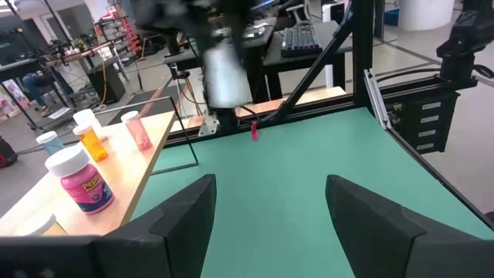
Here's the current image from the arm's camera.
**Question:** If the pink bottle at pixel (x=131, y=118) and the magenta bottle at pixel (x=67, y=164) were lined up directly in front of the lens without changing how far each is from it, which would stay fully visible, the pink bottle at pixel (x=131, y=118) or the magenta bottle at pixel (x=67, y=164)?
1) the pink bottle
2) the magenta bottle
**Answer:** 2

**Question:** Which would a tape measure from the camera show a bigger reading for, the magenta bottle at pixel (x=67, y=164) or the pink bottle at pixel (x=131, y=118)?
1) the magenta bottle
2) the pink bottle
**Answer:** 2

